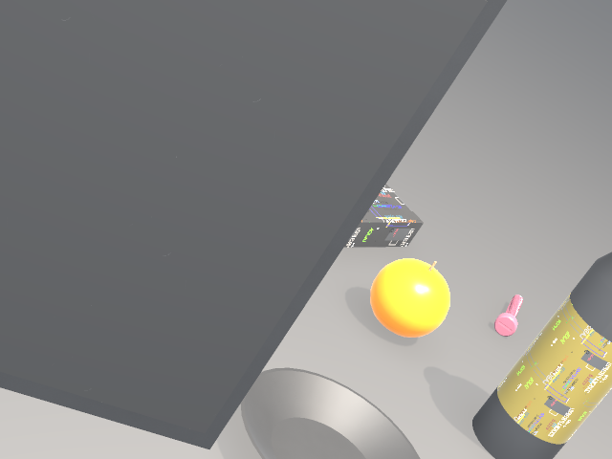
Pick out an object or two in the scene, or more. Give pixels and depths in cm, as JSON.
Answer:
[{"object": "bolt", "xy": [508, 317], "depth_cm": 126.7}]

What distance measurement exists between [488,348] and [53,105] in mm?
724

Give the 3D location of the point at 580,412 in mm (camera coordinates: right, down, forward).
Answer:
(232, 154, 1047)

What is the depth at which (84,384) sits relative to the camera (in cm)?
70.6

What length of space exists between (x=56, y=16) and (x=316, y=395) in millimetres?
479

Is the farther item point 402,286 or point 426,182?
point 426,182

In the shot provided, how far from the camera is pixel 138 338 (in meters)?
0.694

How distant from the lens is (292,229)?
2.195 ft

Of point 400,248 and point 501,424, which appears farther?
point 400,248

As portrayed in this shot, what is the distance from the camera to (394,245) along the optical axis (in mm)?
1313

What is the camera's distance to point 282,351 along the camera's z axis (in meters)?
1.037

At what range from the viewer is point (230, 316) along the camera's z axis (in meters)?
0.695

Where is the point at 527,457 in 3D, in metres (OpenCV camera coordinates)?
(0.190, 0.196, 1.067)

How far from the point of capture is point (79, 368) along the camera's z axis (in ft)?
2.294

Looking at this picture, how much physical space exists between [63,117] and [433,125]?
1.132 metres

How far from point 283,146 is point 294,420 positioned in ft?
1.215

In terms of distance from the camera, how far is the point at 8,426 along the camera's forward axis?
31.29 inches

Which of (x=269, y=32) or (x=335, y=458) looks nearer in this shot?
(x=269, y=32)
